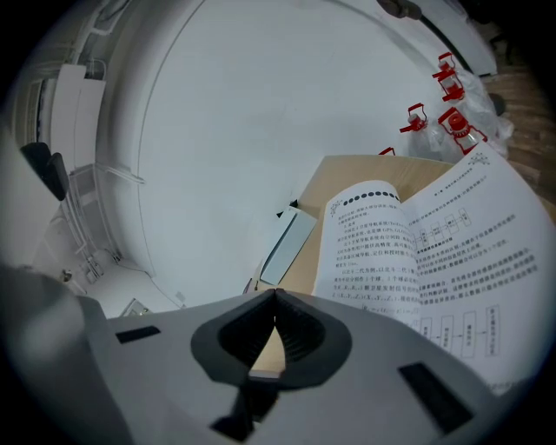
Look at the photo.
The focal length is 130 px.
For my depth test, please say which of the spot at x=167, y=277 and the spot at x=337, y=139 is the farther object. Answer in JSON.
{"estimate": "spot at x=167, y=277"}

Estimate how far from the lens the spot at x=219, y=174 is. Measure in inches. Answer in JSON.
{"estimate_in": 29.0}

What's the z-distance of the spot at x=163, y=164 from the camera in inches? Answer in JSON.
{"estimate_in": 28.9}

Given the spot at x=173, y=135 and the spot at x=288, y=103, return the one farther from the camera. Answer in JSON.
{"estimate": "spot at x=173, y=135"}

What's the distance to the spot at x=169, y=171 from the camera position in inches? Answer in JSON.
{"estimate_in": 29.7}

